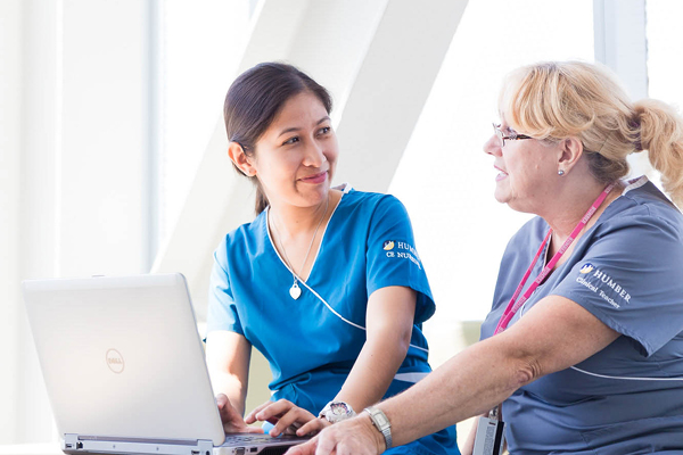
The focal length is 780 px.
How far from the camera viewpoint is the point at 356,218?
6.16 ft

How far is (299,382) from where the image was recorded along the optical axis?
1.82 metres

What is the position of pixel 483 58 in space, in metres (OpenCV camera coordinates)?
(0.56, -0.66, 3.06)

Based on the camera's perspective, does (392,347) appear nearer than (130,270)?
Yes

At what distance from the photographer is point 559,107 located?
1.55 meters

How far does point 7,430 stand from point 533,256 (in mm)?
2876

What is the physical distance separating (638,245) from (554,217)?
0.86ft

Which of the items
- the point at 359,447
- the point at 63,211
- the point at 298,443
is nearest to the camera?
the point at 359,447

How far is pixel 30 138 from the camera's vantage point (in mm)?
3725

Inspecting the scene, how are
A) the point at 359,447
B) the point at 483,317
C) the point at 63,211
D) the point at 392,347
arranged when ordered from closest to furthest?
1. the point at 359,447
2. the point at 392,347
3. the point at 483,317
4. the point at 63,211

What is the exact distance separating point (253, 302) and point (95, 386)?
54 cm

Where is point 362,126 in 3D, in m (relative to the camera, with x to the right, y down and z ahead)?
(0.07, -0.35, 2.74)

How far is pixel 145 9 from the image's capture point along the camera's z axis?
3.99m

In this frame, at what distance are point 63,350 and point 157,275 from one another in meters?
0.30

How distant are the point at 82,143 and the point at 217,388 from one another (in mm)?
2082

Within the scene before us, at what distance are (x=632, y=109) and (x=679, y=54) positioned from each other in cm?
115

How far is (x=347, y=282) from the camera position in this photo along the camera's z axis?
1.79m

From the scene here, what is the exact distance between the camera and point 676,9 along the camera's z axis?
8.47 feet

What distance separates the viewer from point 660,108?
1.57 meters

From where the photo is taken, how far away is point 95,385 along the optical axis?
141 cm

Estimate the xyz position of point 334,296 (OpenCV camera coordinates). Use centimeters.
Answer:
(-2, 16, 179)

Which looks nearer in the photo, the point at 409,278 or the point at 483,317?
the point at 409,278

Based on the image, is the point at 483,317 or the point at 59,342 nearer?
the point at 59,342
